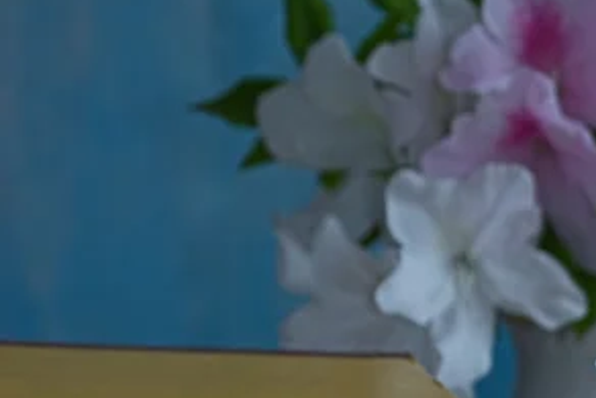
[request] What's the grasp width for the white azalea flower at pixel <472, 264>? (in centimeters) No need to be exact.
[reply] 8
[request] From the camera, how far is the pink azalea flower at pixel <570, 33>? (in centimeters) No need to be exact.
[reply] 99
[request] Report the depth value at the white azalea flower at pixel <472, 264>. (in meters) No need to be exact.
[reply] 1.00
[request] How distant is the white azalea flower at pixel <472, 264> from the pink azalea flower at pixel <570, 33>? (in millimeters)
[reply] 108
